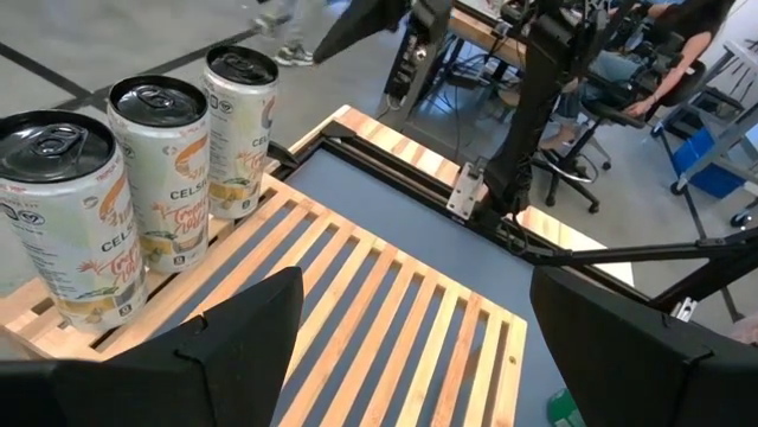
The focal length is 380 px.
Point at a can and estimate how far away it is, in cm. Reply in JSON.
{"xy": [241, 72], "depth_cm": 28.4}
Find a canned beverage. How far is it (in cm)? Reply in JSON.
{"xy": [64, 187], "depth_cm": 19.1}
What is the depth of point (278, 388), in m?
0.088
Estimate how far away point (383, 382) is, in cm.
32.8
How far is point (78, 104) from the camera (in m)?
1.514
